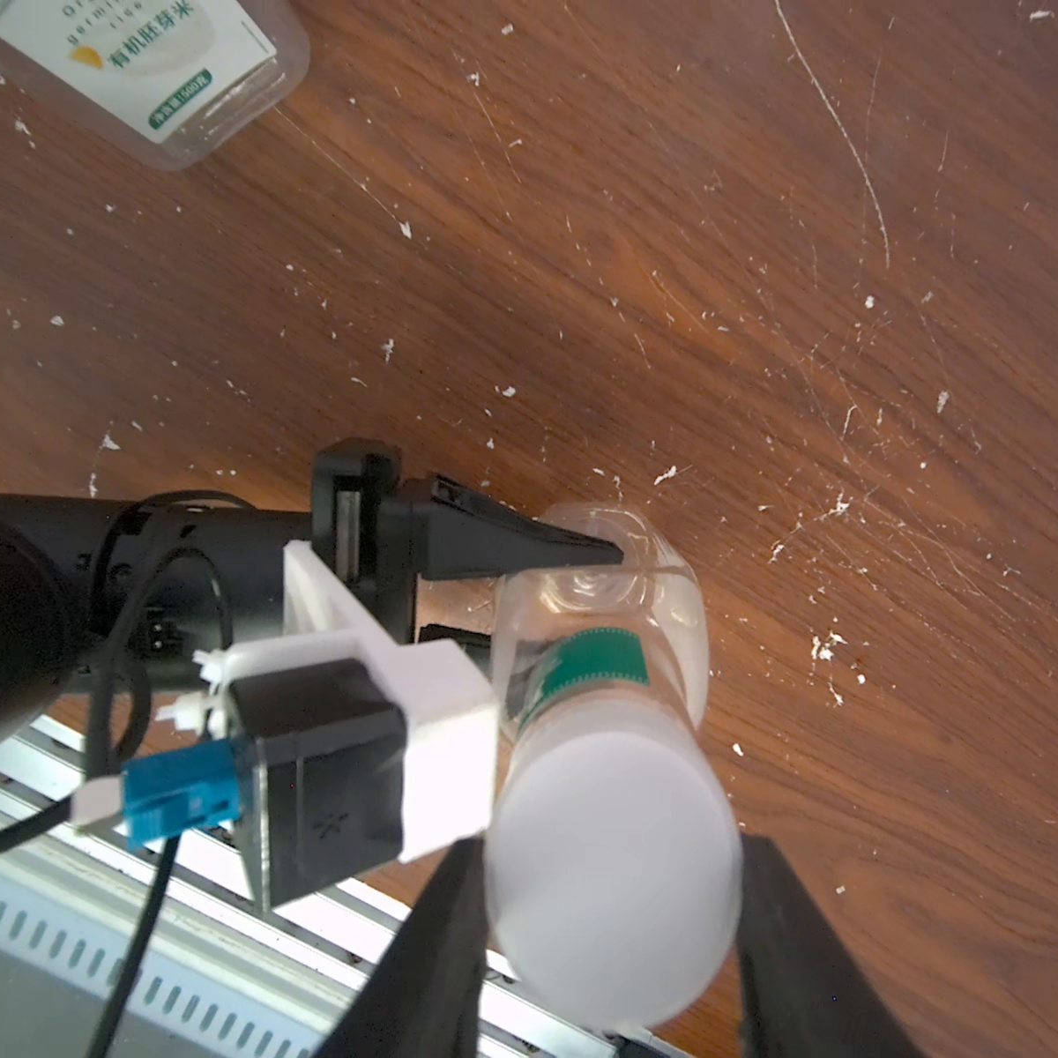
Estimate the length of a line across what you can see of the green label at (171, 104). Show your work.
Actual size ≈ 3.0 cm
Edge pixels: (149, 124), (210, 72)
Size in the image = √((210 − 149)² + (124 − 72)²) = 80 px
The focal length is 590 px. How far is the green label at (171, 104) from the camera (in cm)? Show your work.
Depth = focal length × actual size / size in the image = 590 × 3.0 / 80 = 22.1 cm
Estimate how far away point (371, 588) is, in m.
0.17
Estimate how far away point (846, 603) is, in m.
0.31
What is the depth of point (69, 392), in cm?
26.8
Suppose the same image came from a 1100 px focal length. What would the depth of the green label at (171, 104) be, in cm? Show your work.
Depth = focal length × actual size / size in the image = 1100 × 3.0 / 80 = 41.2 cm
